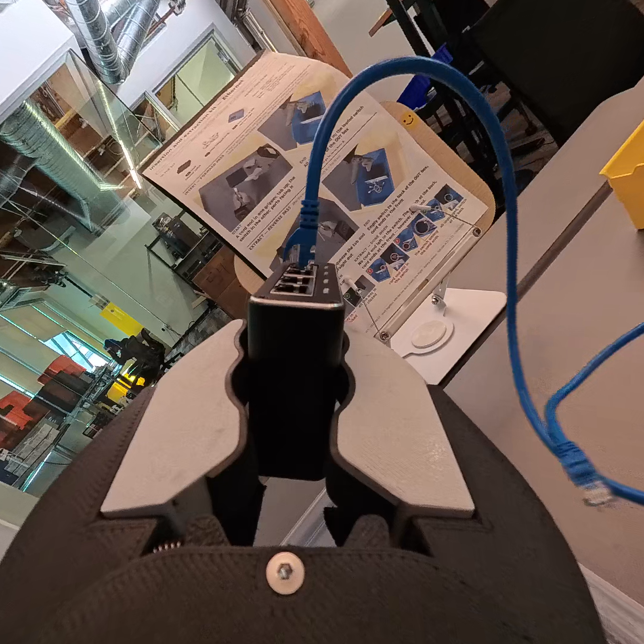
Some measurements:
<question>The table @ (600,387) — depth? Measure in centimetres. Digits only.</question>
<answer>37</answer>
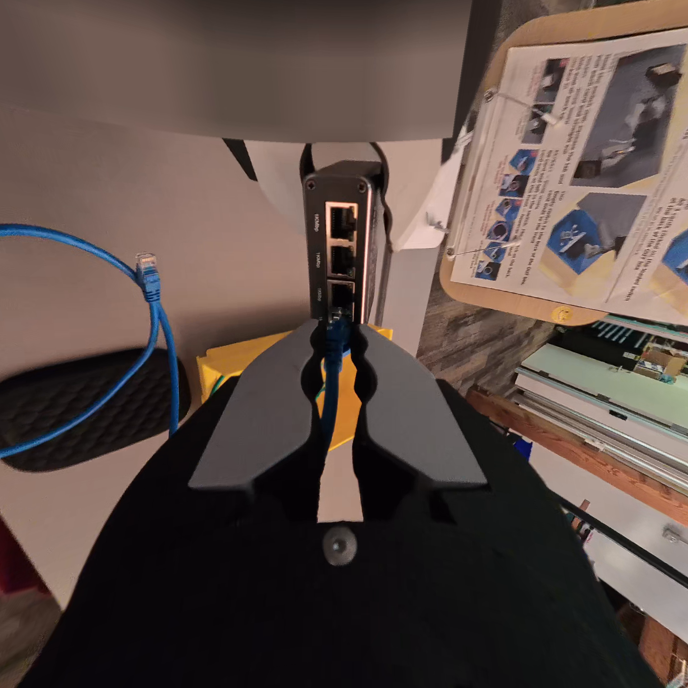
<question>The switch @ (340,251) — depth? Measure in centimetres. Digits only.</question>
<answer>13</answer>
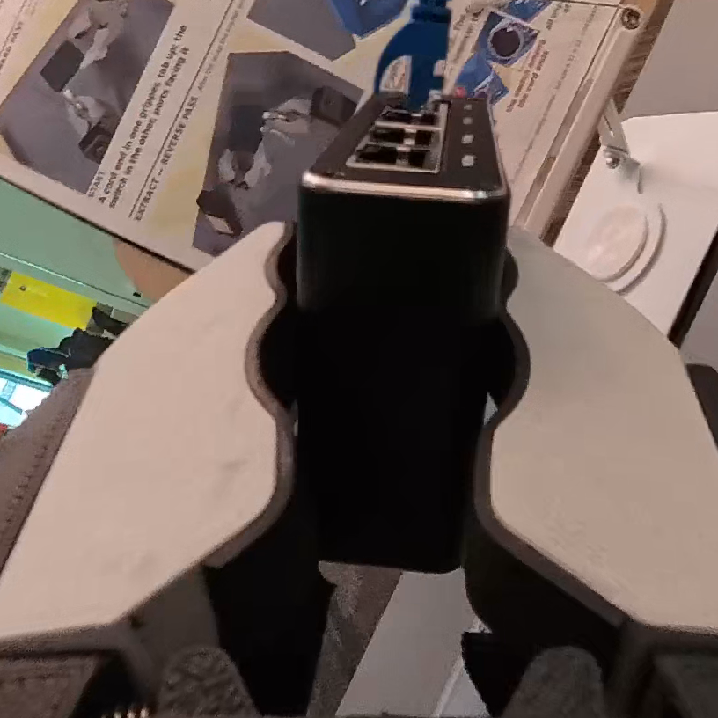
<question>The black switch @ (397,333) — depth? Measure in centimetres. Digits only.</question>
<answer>10</answer>
